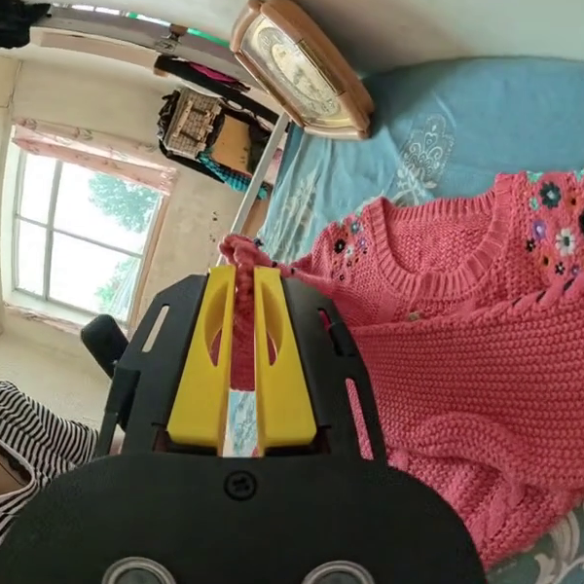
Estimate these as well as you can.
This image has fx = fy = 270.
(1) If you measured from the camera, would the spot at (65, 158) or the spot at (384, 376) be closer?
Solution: The spot at (384, 376)
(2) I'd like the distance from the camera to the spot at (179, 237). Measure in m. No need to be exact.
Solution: Approximately 3.0 meters
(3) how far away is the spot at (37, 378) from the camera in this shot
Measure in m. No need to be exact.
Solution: Approximately 2.8 meters
